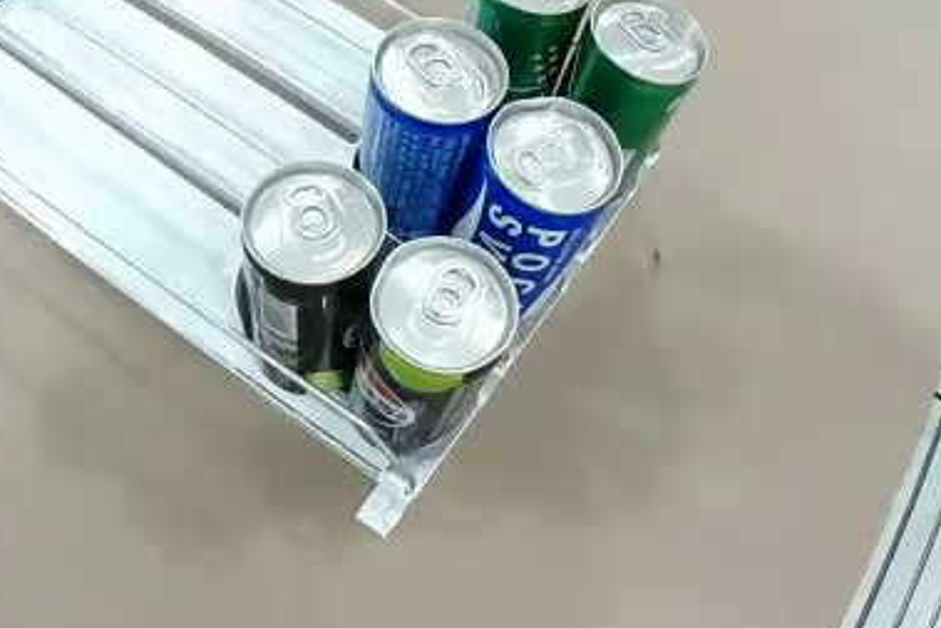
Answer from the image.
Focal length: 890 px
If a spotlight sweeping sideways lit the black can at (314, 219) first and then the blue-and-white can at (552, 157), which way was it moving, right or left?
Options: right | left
right
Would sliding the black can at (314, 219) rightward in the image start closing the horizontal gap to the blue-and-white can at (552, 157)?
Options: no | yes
yes
